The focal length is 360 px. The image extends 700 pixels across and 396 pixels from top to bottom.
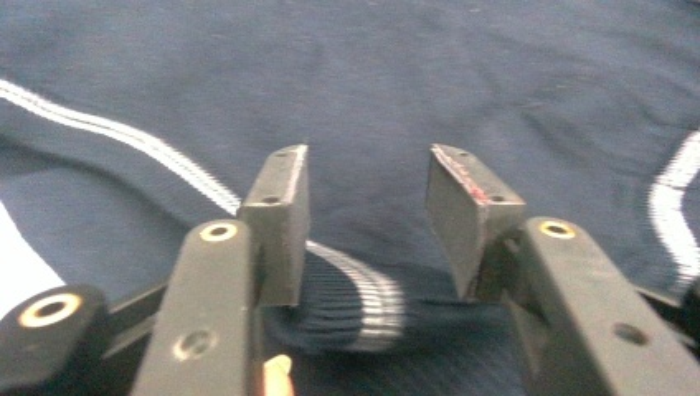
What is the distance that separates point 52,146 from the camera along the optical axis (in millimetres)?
150

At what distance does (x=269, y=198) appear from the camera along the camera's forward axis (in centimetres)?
8.5

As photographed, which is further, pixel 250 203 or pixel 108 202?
pixel 108 202

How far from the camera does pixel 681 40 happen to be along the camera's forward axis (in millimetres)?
239

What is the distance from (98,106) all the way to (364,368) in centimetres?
16.3

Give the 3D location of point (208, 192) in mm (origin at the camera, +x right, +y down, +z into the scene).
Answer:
(-56, -2, 141)

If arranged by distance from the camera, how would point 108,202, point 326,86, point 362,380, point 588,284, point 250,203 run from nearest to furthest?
1. point 588,284
2. point 250,203
3. point 362,380
4. point 108,202
5. point 326,86

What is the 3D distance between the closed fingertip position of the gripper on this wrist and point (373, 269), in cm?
3.2

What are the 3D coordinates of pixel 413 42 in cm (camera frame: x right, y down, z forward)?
(3.7, -9.2, 21.1)

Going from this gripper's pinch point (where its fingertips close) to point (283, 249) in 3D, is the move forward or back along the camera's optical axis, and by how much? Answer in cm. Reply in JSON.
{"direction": "back", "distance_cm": 2.3}

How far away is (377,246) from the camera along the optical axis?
0.451ft

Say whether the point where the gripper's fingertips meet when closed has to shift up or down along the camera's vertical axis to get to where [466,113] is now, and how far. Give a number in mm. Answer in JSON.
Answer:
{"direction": "up", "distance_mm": 38}

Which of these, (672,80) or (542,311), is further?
(672,80)

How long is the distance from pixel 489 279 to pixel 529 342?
1.9 centimetres

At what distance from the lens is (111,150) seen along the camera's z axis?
150mm

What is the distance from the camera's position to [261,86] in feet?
0.599

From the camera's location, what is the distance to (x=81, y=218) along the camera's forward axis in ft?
0.444

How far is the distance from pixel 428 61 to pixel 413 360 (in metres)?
0.158

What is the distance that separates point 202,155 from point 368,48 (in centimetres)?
11.3

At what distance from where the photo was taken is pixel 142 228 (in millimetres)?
134

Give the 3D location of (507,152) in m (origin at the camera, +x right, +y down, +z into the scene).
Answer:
(0.072, -0.021, 0.165)

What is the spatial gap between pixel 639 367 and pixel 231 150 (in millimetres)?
149

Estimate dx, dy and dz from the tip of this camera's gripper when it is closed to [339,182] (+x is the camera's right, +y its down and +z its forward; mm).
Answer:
(-9, -2, 45)

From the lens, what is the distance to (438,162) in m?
0.107

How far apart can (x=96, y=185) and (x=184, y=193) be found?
37mm

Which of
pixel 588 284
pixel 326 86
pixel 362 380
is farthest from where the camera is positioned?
pixel 326 86

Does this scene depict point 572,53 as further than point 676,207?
Yes
